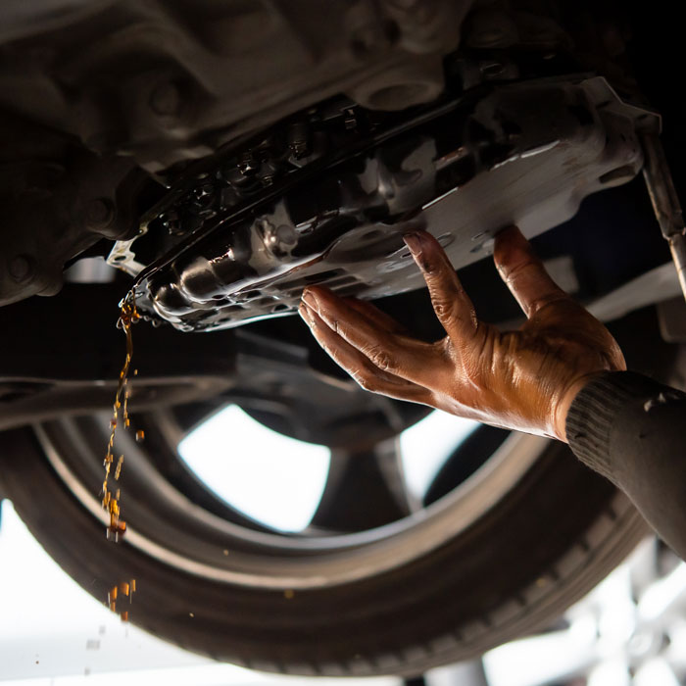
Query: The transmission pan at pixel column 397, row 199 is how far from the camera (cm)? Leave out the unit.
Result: 70.2
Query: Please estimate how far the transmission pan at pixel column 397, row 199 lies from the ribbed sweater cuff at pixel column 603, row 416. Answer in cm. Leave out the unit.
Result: 17.4
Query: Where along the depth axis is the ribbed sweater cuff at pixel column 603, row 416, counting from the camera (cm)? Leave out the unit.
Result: 67.6
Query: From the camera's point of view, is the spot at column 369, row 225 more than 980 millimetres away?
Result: No
